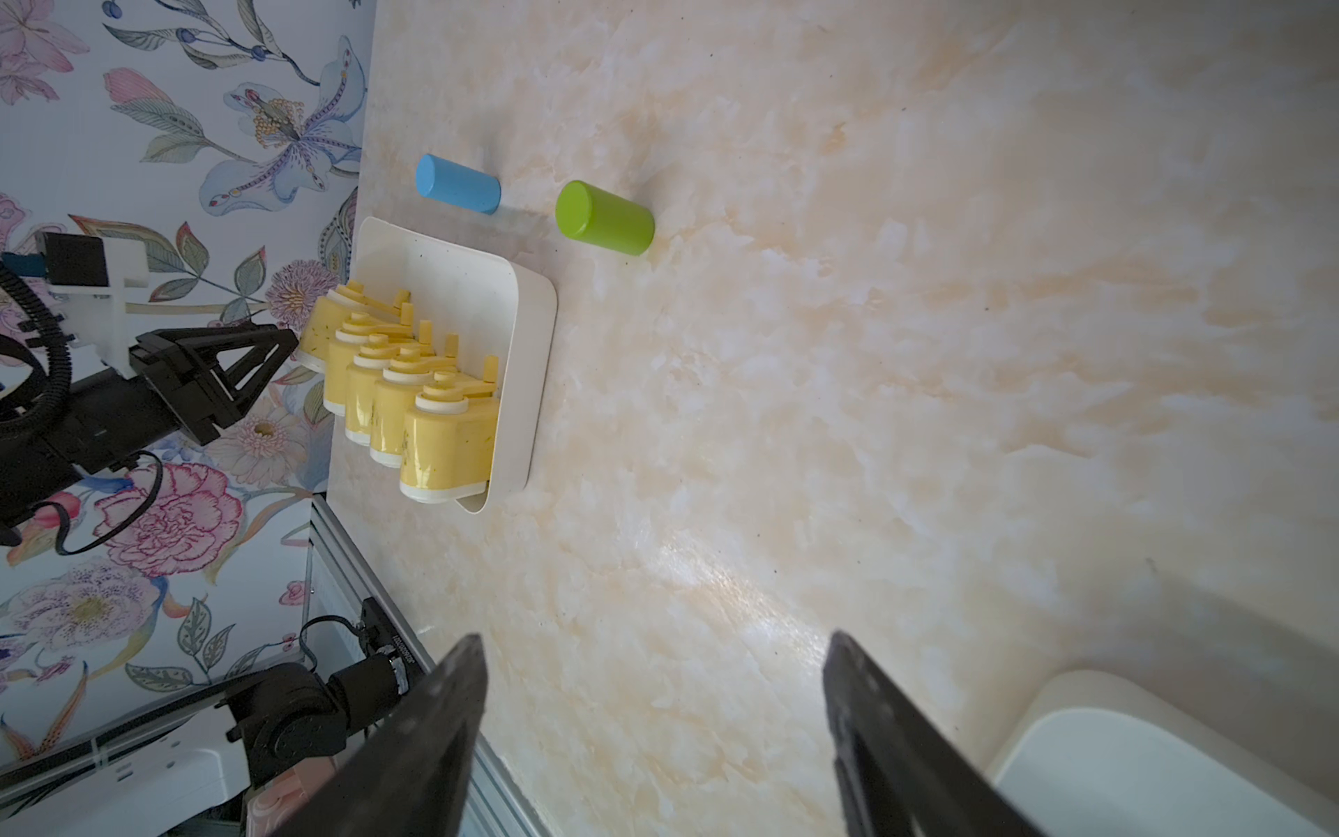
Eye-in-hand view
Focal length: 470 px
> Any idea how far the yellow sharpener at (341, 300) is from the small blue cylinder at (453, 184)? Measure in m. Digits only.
0.162
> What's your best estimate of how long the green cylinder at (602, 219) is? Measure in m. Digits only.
0.060
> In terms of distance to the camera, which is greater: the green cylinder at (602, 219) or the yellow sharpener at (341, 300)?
yellow sharpener
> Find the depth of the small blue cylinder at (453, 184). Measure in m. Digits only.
0.359
